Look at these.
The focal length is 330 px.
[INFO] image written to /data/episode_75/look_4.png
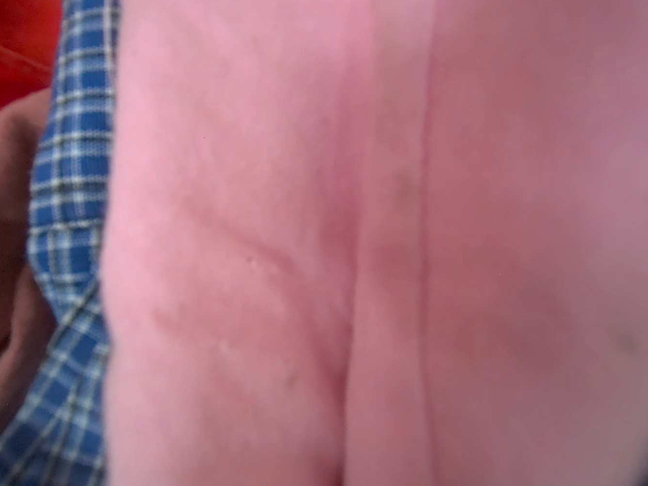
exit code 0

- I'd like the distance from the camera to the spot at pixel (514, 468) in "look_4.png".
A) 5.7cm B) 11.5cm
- A) 5.7cm
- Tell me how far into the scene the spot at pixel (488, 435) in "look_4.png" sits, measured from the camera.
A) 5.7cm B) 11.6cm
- A) 5.7cm
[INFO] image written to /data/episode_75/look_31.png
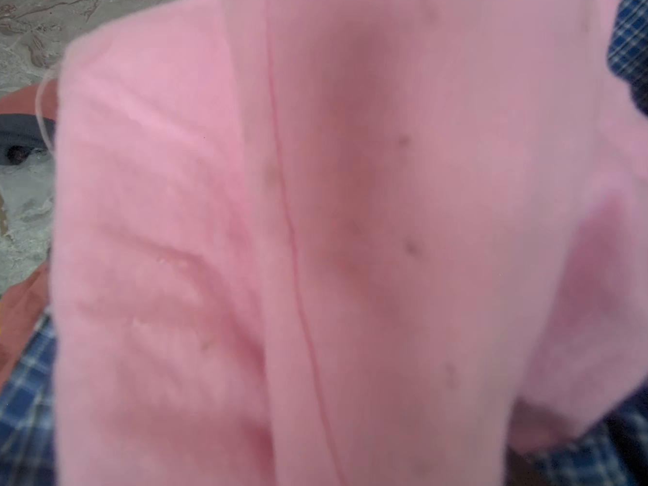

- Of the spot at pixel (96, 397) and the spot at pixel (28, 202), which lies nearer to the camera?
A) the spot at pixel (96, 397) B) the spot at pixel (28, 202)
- A) the spot at pixel (96, 397)
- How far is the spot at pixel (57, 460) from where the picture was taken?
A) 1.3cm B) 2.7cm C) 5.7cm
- C) 5.7cm
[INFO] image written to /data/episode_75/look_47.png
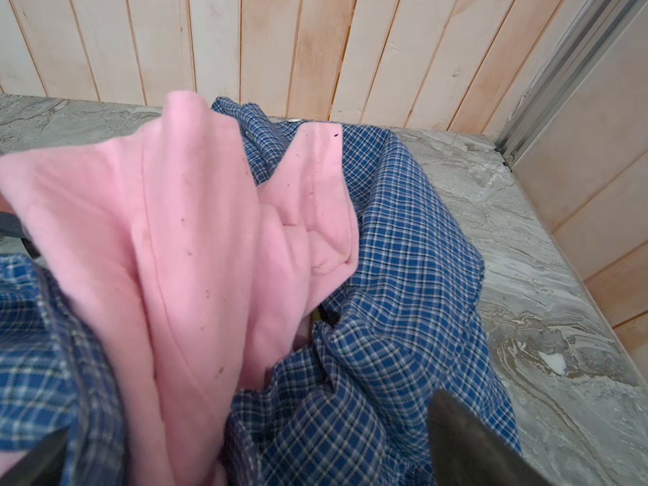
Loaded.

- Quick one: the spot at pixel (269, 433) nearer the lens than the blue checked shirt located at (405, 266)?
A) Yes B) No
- A) Yes
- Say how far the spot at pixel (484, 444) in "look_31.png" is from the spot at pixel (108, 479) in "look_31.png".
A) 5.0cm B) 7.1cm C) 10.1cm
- B) 7.1cm
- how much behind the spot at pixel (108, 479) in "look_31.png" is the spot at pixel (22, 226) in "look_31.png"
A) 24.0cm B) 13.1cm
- B) 13.1cm
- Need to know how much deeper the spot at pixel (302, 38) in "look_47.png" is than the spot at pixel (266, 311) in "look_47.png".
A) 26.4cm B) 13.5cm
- A) 26.4cm
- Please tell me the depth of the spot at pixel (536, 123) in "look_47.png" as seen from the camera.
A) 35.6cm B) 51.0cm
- B) 51.0cm
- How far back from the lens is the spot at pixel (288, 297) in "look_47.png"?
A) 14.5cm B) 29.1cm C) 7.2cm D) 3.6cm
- A) 14.5cm
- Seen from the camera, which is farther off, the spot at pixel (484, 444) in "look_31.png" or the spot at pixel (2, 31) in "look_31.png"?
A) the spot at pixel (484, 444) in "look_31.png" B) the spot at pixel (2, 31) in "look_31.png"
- B) the spot at pixel (2, 31) in "look_31.png"
